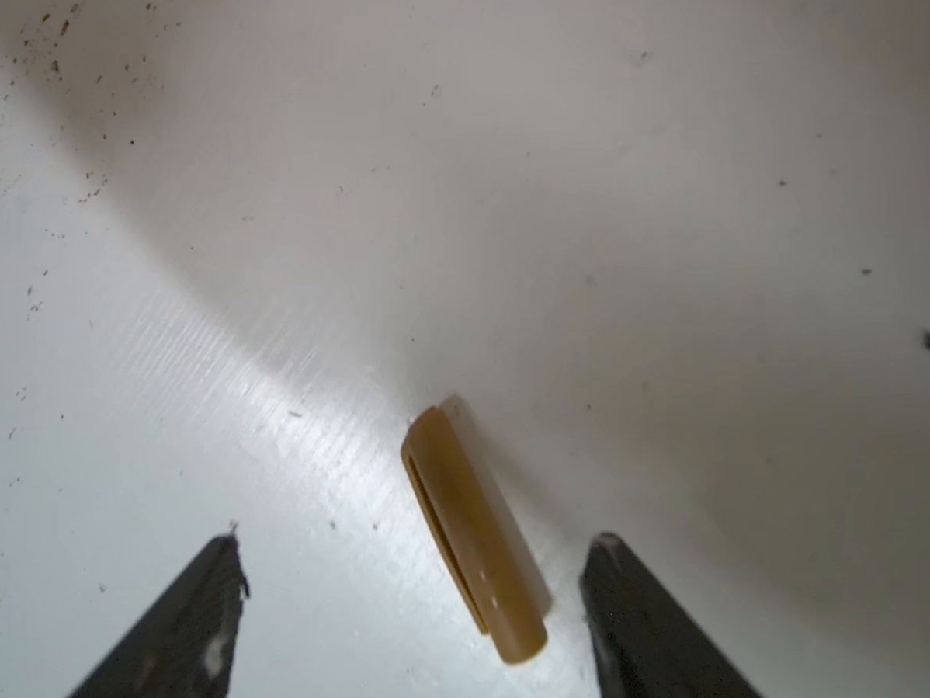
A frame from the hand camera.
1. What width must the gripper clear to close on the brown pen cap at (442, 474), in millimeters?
Somewhere near 17 millimeters.
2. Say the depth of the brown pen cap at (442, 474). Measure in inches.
I'd say 5.3 inches.
